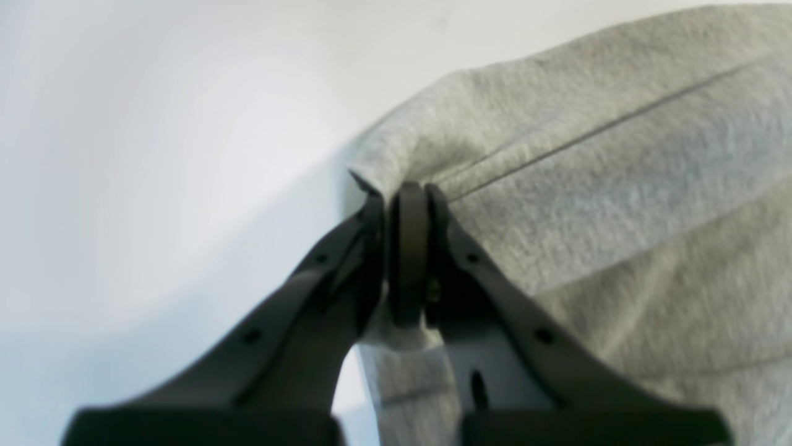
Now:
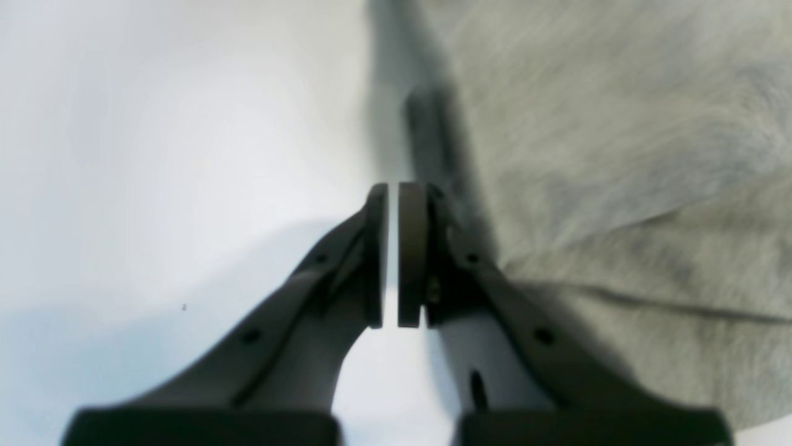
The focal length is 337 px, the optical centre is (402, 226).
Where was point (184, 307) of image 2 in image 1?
hidden
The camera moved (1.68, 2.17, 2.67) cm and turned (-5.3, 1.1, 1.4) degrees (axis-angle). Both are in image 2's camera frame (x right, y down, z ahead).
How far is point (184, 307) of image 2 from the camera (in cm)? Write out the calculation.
In image 1: hidden, so can't triangulate
Estimated depth ~ 18.2 cm
